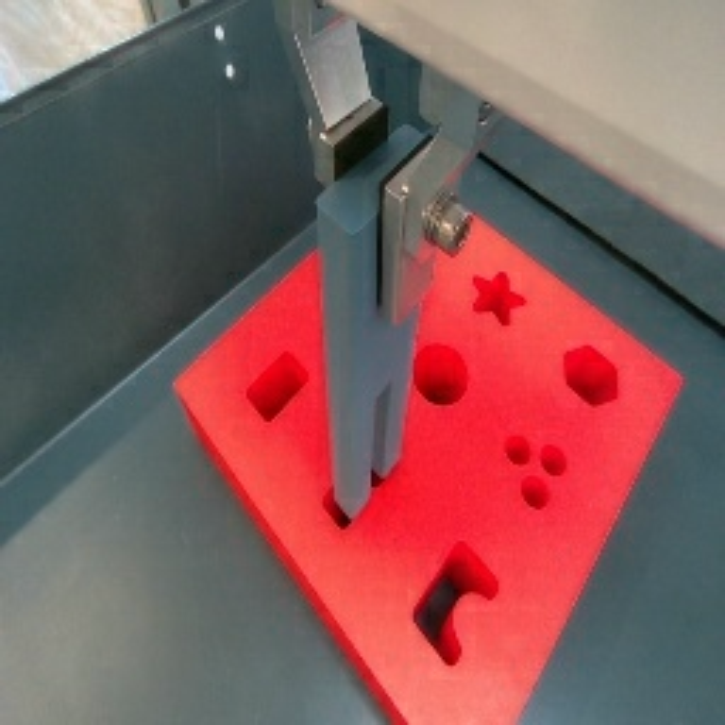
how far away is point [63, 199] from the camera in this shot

26.9cm

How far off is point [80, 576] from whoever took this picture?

27.0cm

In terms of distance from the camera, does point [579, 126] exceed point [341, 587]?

nope

